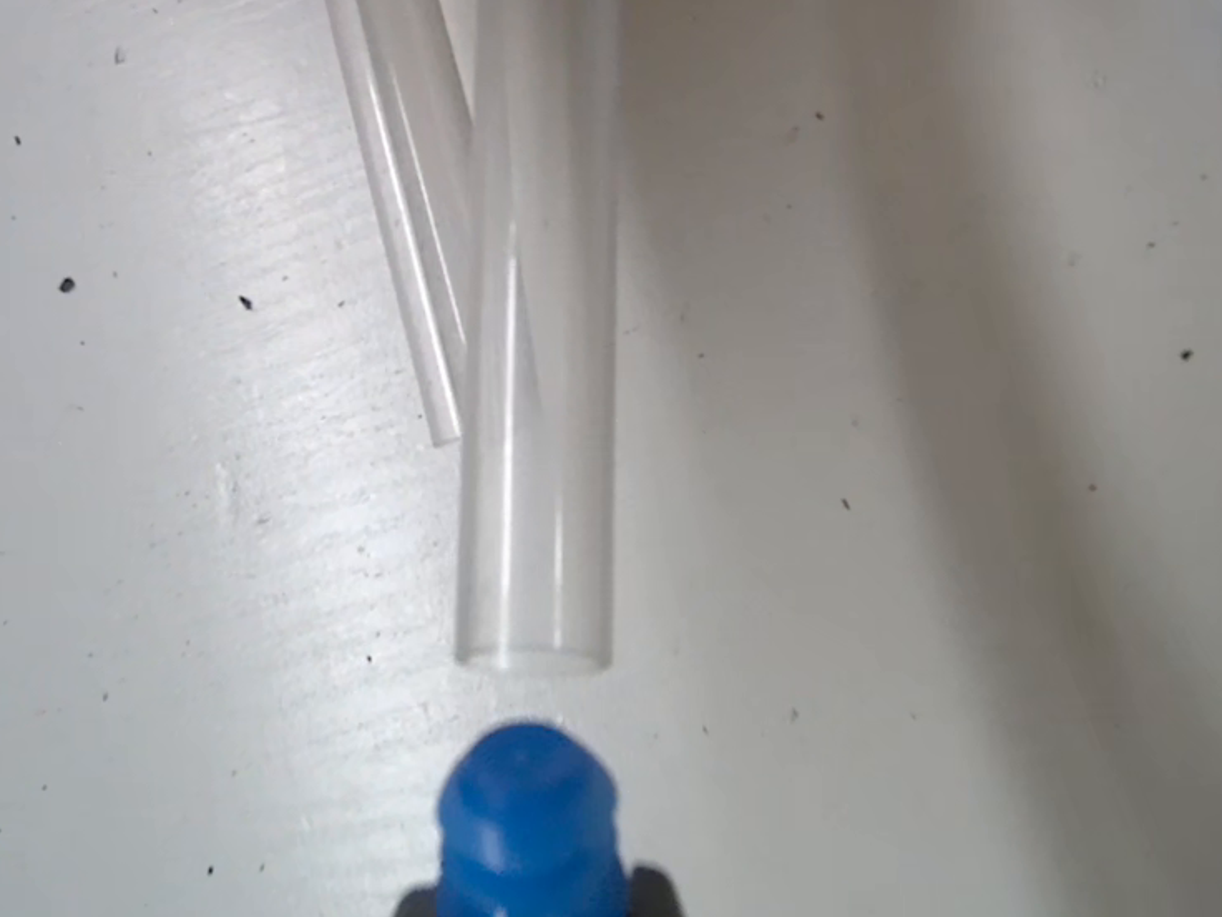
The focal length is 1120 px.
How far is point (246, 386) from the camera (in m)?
0.21
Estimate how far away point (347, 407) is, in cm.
20.5
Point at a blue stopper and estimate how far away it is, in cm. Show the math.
Pixel: (537, 889)
Opposite edges: (437, 908), (626, 908)
Apparent size = 626 - 437 = 189 px
True size ~ 1.4 cm
Depth = focal length * true size / apparent size = 1120 * 1.4 / 189 = 8.3 cm
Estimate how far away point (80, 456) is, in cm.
21.9
